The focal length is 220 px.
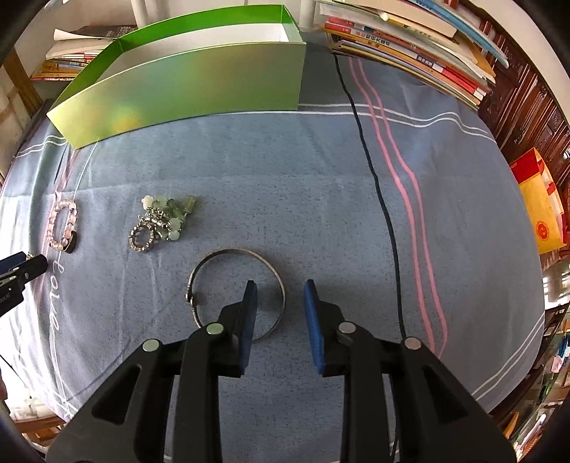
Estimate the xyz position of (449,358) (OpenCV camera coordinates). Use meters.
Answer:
(0.129, 0.098, 0.110)

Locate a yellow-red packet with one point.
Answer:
(542, 210)

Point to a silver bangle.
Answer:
(237,293)

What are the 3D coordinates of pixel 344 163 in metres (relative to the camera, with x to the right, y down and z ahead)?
(0.050, -0.055, 0.165)

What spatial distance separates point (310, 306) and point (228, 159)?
12.4cm

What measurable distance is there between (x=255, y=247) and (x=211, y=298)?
42 millimetres

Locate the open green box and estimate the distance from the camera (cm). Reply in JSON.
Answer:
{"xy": [185, 86], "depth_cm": 14.1}

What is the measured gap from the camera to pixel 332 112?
187 mm

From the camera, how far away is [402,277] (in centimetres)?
13.4

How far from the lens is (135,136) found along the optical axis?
0.170 meters

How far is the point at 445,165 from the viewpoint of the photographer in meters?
0.172

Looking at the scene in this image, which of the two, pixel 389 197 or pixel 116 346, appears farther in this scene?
pixel 389 197

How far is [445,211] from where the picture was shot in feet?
0.507

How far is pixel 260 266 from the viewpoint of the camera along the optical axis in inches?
5.25

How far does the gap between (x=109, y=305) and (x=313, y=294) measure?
14.3cm

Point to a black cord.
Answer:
(377, 185)

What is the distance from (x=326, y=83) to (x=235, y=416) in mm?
314

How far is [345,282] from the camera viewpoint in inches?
5.17

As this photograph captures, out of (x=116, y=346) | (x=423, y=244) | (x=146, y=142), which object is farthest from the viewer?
(x=146, y=142)

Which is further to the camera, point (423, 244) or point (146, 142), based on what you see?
point (146, 142)

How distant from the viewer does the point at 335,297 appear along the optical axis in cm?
12.8
